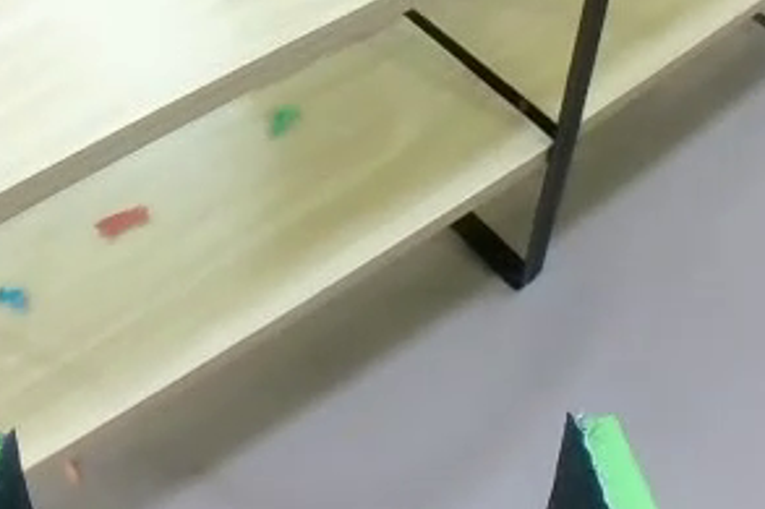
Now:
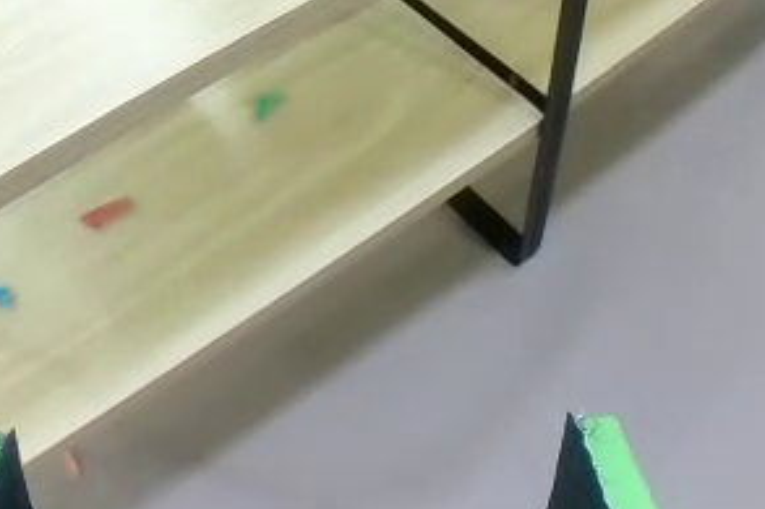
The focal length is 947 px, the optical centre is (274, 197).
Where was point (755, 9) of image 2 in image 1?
[754, 48]
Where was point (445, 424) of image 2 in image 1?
[445, 442]
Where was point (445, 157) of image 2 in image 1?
[457, 177]
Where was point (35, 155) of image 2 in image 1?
[76, 152]
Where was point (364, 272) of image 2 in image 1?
[367, 291]
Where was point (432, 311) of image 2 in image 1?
[434, 332]
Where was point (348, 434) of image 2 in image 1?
[349, 450]
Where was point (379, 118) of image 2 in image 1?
[394, 138]
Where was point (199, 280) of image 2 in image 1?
[214, 289]
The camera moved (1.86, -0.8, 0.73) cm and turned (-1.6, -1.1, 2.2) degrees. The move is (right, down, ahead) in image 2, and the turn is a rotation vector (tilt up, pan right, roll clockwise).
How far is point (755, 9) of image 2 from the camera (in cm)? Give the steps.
Same point in image 1: (754, 48)
Lens distortion: too large to triangulate
Estimated depth: about 79.0 cm
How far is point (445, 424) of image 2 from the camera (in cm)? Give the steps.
Same point in image 1: (445, 442)
Lens distortion: too large to triangulate
Estimated depth: about 59.7 cm
